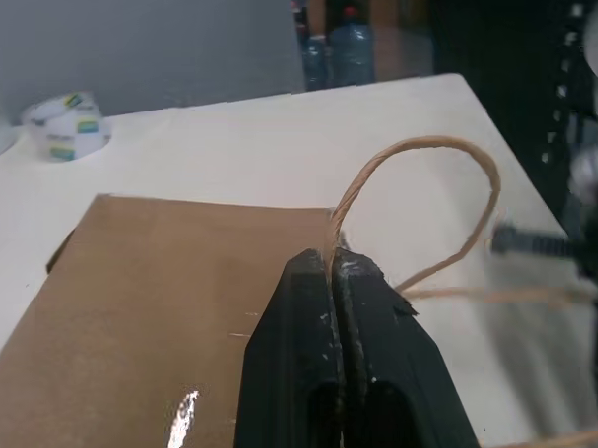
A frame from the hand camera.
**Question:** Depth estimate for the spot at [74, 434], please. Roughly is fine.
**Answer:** 20 cm

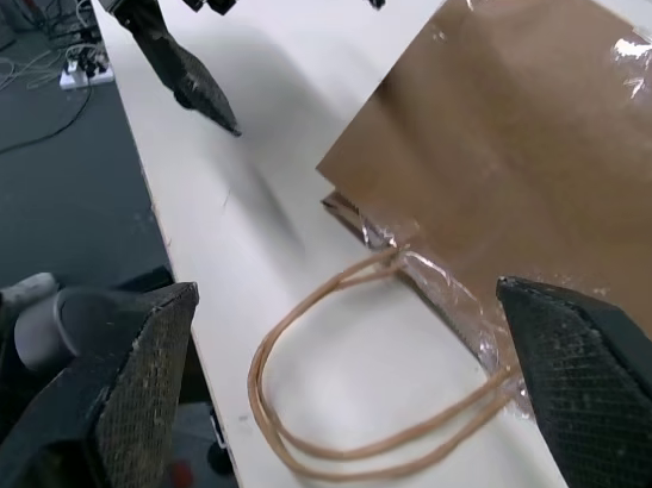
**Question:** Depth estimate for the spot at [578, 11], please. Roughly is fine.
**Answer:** 18 cm

